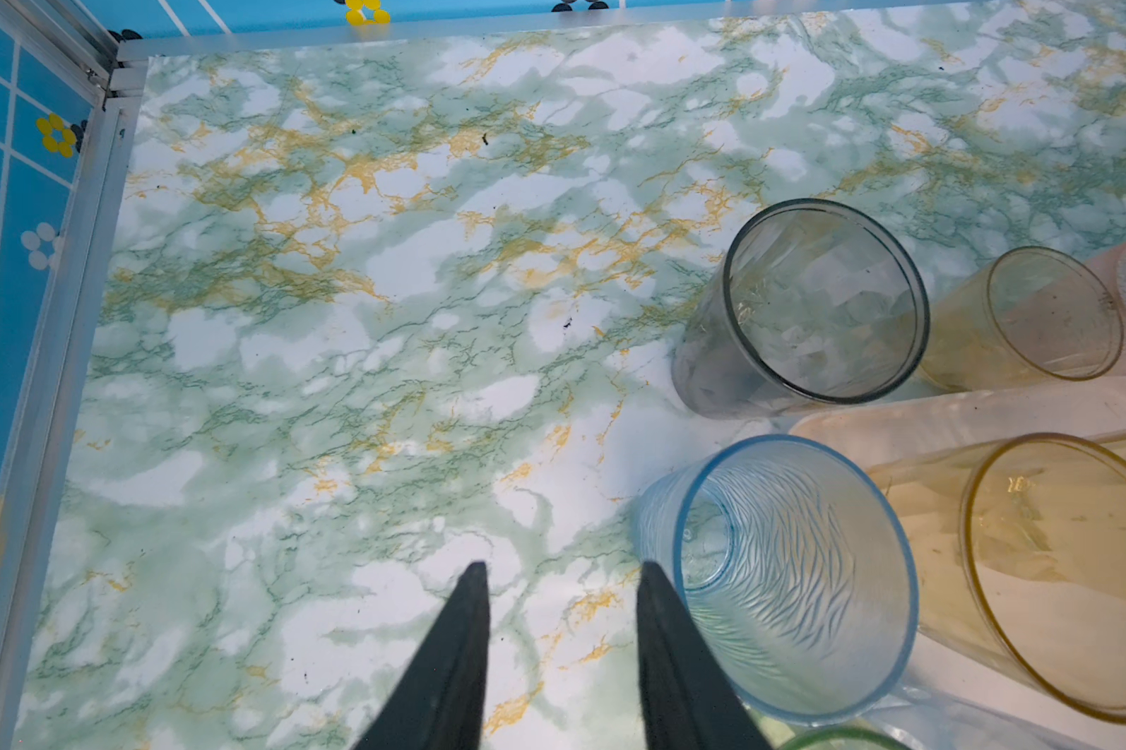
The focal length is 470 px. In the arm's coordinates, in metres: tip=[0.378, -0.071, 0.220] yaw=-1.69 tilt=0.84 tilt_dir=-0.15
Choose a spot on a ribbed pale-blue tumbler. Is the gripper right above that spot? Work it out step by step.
Ribbed pale-blue tumbler: at (811, 608)
Spot straight below the gripper: (544, 536)
Error right in the picture ≈ 0.114 m
Error up in the picture ≈ -0.025 m
Picture right, in the arm's axes = (cos(yaw), sin(yaw)) = (cos(-1.69), sin(-1.69)) = (-0.119, -0.993)
Picture up, in the arm's axes = (-sin(yaw), cos(yaw)) = (0.993, -0.119)
Move = error right × picture right + error up × picture up = 0.114 × (-0.119, -0.993) + (-0.025) × (0.993, -0.119) = (-0.038, -0.110) m
Target = tip + move = (0.378, -0.071) + (-0.038, -0.110) = (0.340, -0.181) m
Distance to move = √((-0.038)² + (-0.110)²) = 0.116 m
Lined up (within 0.02 m)? 0.116 ≥ 0.02, so no
